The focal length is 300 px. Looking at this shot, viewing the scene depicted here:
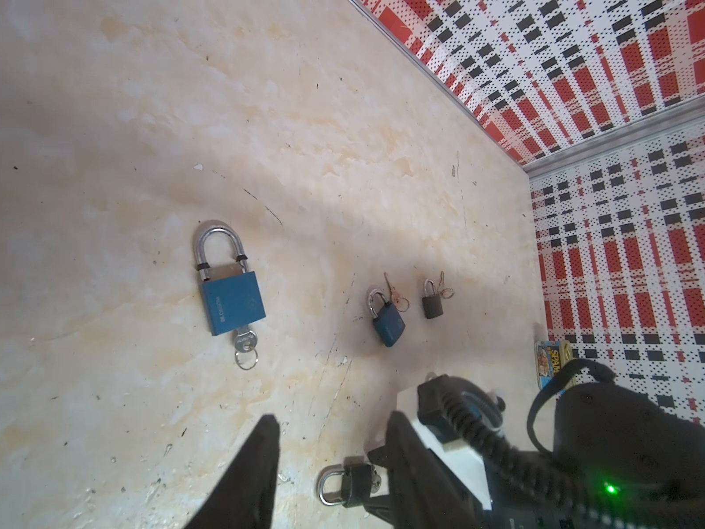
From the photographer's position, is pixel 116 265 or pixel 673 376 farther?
pixel 673 376

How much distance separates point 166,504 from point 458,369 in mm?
384

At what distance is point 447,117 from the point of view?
566 mm

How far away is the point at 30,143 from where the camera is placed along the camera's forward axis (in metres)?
0.174

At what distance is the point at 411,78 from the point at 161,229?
18.09 inches

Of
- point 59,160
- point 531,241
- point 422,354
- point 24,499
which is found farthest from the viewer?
point 531,241

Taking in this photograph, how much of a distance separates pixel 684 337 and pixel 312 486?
2.500 feet

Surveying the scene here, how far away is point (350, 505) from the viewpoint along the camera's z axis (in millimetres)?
282

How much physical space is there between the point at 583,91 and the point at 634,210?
0.275 m

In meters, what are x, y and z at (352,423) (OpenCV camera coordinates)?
(-0.002, 0.153, 0.308)

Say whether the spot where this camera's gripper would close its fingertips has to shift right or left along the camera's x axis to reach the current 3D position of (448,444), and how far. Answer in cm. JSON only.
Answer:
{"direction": "right", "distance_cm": 7.4}

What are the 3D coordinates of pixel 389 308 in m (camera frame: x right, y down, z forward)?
(0.042, 0.049, 0.355)

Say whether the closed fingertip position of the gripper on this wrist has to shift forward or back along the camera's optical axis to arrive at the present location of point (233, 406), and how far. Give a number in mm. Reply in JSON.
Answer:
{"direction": "forward", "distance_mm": 139}

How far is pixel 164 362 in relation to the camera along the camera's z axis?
8.10 inches

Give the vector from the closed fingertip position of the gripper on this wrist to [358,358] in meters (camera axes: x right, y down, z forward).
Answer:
(0.012, 0.046, 0.233)

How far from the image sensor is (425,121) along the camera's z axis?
51.0cm

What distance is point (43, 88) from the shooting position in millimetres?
182

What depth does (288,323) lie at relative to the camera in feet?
0.912

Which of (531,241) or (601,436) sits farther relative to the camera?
(531,241)

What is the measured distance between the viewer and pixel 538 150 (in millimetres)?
807

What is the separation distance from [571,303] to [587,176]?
299 mm

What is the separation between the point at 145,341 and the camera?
0.200m

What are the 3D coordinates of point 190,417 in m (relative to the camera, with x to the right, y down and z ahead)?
(-0.120, 0.105, 0.211)

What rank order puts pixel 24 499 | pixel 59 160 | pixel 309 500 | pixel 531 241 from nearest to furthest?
pixel 24 499, pixel 59 160, pixel 309 500, pixel 531 241

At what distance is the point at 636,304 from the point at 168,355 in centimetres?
87.3

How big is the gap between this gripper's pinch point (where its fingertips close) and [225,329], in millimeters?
158
